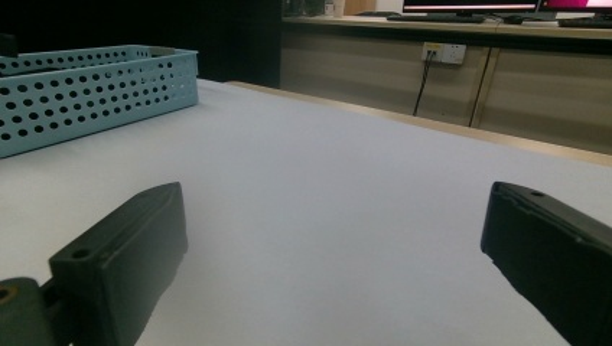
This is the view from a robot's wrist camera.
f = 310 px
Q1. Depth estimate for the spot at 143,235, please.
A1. 67 millimeters

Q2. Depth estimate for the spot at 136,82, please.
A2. 431 millimeters

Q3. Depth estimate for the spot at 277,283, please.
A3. 197 millimeters

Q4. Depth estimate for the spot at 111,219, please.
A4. 68 millimeters

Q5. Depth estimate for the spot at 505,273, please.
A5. 82 millimeters

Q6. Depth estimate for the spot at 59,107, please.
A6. 368 millimeters

